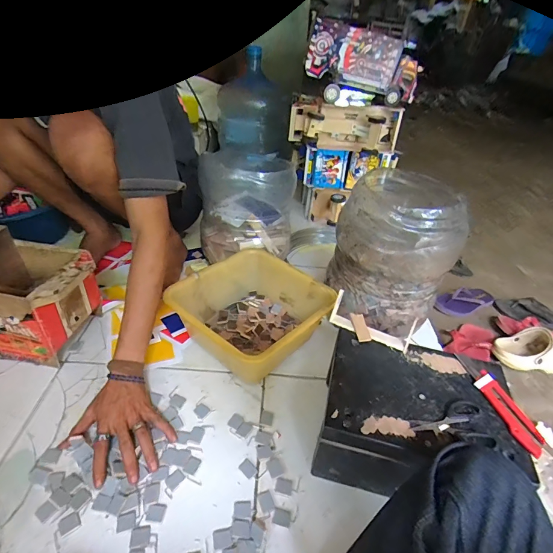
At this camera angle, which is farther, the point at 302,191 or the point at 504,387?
the point at 302,191

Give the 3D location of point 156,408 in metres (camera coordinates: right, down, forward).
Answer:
(-0.212, 0.234, 0.632)

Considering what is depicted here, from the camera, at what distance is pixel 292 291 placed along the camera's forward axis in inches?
31.75

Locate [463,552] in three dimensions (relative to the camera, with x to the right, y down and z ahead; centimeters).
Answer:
(17.7, 26.1, 33.7)

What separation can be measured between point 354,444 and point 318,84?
3.407ft

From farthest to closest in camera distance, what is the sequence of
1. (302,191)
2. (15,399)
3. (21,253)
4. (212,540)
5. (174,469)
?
(302,191) > (21,253) > (15,399) > (174,469) > (212,540)

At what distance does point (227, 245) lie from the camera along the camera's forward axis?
2.911 feet

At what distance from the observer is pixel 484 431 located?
0.498 m

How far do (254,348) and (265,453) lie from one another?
0.216 metres

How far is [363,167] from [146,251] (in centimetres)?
78.2

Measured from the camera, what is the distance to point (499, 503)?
35.6 centimetres

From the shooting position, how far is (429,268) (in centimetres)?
64.2

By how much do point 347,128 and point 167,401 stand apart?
2.953 feet

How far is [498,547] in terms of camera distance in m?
0.335

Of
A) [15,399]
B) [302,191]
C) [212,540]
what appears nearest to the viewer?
[212,540]

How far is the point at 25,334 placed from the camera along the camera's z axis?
2.115ft

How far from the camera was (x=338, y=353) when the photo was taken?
602mm

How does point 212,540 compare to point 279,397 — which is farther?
point 279,397

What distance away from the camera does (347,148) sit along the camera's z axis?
3.673 ft

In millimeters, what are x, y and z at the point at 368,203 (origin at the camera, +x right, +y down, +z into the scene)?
(163, -128, 628)

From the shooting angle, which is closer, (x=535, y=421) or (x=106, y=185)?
(x=106, y=185)

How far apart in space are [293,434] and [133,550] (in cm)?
27.4

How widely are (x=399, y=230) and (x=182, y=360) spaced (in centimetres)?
48.4
